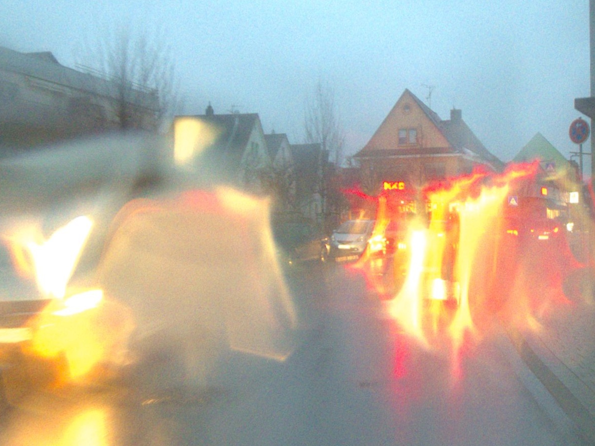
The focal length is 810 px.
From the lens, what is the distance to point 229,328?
38.0 feet

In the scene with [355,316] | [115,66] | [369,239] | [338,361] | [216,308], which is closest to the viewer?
[338,361]

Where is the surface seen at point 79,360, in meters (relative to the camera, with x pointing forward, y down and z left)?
(8.17, 1.28, 2.12)

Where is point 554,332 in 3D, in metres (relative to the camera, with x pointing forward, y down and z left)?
(10.62, 1.40, -3.42)

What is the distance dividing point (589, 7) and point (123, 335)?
550 cm

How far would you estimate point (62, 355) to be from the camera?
816cm

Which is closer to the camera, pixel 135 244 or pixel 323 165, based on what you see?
pixel 135 244

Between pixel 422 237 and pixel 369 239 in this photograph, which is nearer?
pixel 422 237

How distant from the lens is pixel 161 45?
19.2 meters

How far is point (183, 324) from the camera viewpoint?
10.1m

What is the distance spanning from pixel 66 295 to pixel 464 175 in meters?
67.8

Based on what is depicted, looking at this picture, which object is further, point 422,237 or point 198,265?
point 422,237

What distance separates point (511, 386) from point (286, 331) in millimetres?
4555

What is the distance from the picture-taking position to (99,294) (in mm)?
8539

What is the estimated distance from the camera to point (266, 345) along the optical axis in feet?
32.8

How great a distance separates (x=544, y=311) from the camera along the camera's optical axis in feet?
42.6

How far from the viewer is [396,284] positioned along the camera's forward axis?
57.7 feet

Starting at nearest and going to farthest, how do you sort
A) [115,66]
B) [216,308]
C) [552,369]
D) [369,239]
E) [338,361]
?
1. [552,369]
2. [338,361]
3. [216,308]
4. [115,66]
5. [369,239]

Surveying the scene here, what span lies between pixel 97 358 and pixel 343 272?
26.2 m

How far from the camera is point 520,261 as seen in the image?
96.7 ft

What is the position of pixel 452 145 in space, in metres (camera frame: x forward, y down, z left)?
(73.94, -6.76, -14.17)

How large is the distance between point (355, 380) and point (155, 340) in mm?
2600

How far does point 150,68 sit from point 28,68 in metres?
29.0
